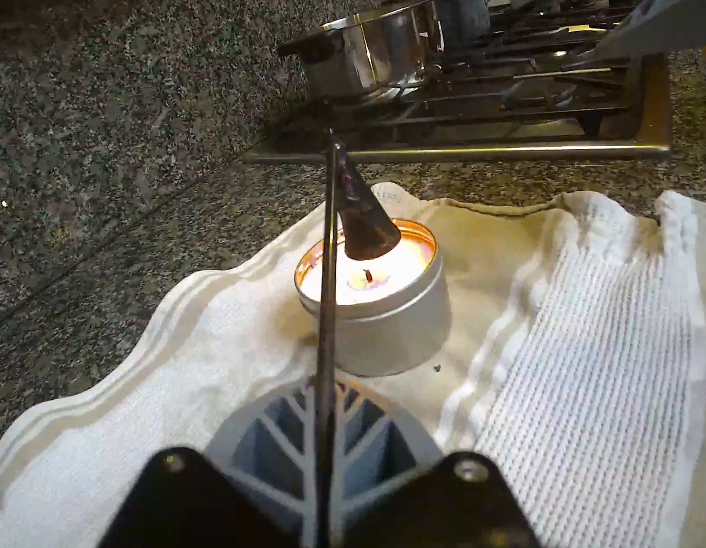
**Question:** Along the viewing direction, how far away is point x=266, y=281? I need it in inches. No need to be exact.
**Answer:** 13 inches.

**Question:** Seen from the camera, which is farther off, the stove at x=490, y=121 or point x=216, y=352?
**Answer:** The stove at x=490, y=121.

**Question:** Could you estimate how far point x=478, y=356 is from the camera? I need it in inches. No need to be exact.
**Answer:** 8 inches.

